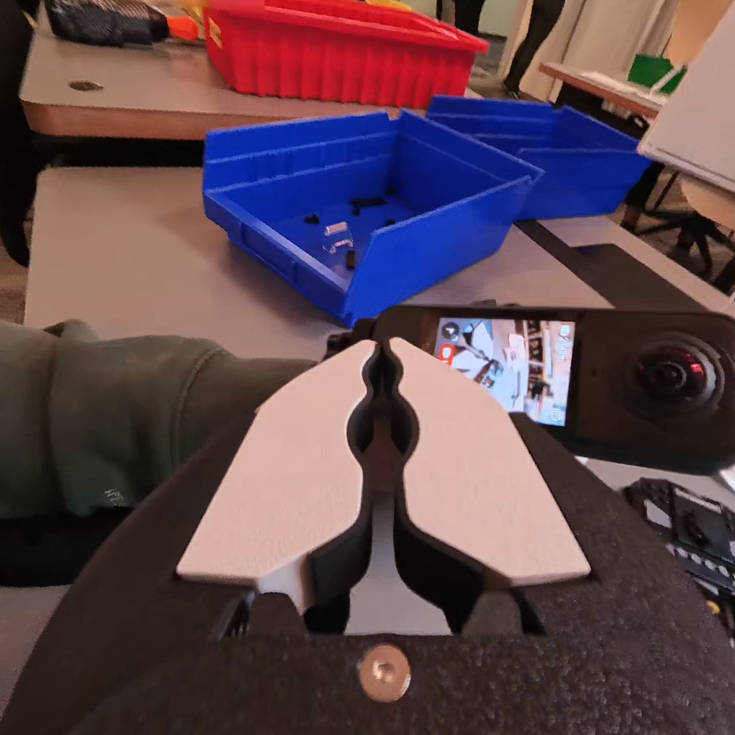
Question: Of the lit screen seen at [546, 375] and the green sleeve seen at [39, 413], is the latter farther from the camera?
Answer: yes

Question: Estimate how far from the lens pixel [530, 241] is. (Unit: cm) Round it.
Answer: approximately 57 cm

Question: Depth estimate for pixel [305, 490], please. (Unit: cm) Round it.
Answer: approximately 8 cm

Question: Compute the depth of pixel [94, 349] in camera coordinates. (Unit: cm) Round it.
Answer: approximately 21 cm

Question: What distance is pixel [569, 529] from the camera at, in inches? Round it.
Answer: approximately 3 in

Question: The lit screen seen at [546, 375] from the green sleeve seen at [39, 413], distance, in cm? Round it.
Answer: approximately 21 cm

